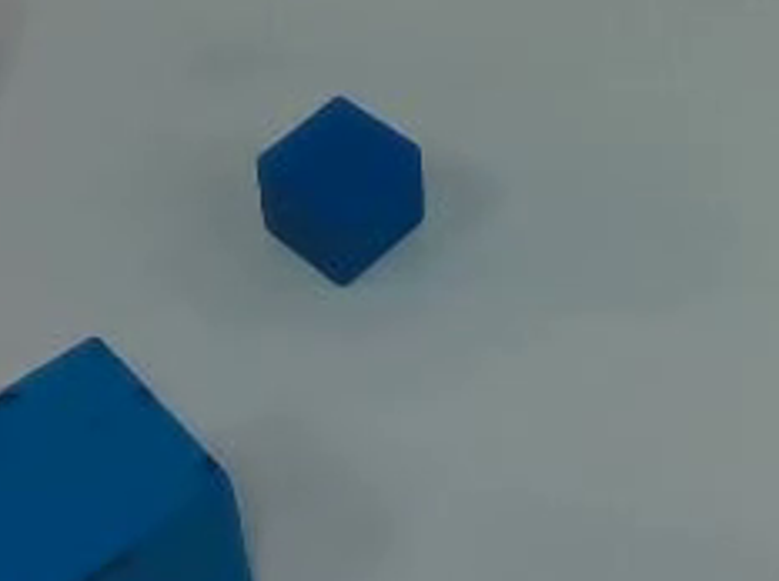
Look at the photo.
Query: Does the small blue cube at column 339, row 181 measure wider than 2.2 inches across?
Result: No
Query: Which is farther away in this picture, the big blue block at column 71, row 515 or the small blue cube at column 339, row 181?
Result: The small blue cube
